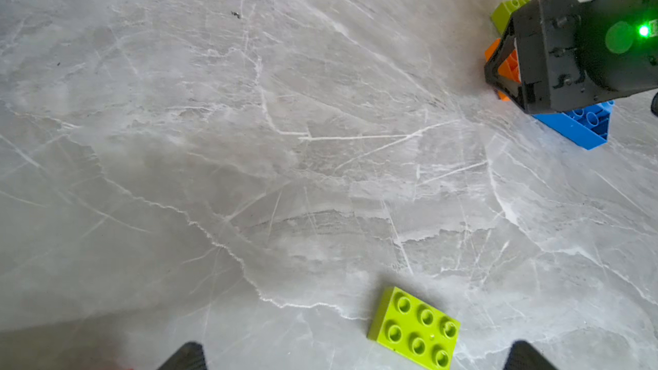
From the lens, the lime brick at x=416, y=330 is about 20.7 cm away.
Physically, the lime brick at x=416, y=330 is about 5.2 cm in length.
